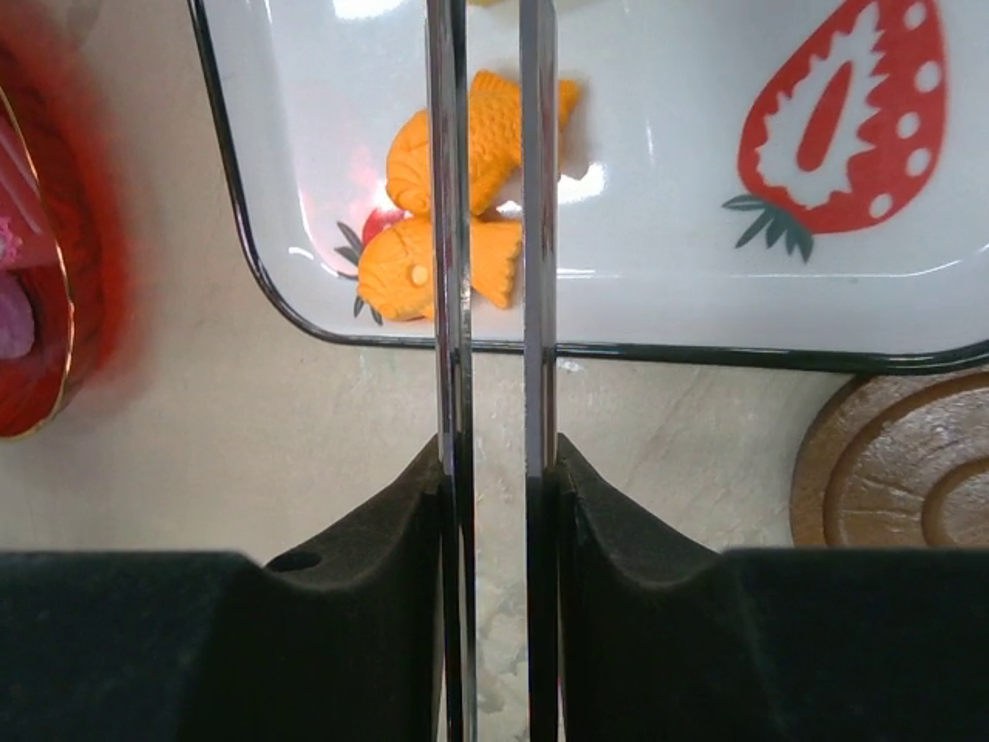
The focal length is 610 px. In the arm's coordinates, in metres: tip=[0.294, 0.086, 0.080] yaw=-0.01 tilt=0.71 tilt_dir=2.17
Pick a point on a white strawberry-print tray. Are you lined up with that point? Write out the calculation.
White strawberry-print tray: pixel (774, 186)
Going straight down, the gripper lands at: (591, 366)
Gap right in the image: about 0.051 m
Gap up in the image: about 0.060 m
Image right, in the arm's axes = (cos(yaw), sin(yaw)) = (cos(-0.01), sin(-0.01)) = (1.000, -0.010)
Image up, in the arm's axes = (-sin(yaw), cos(yaw)) = (0.010, 1.000)
Move = gap right * image right + gap up * image up = 0.051 * (1.000, -0.010) + 0.060 * (0.010, 1.000) = (0.052, 0.059) m
Target = tip + move = (0.294, 0.086) + (0.052, 0.059) = (0.346, 0.145) m
Distance to move = sqrt(0.052^2 + 0.059^2) = 0.079 m
Lined up (within 0.02 m)? 0.079 >= 0.02, so no
